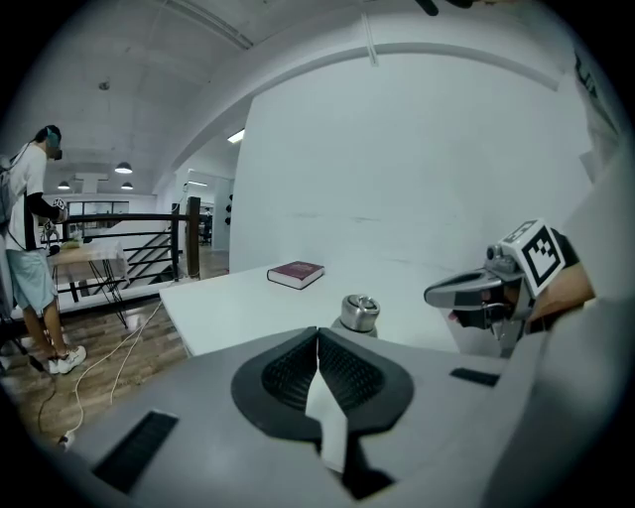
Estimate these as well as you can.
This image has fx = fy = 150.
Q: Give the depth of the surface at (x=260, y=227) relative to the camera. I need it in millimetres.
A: 931
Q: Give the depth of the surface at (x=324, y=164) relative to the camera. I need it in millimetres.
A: 689
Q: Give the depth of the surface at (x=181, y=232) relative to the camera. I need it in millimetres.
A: 3353
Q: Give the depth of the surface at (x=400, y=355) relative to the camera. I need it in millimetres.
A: 65
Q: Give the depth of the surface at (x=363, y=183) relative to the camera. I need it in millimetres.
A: 615
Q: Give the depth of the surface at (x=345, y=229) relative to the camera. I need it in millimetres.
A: 675
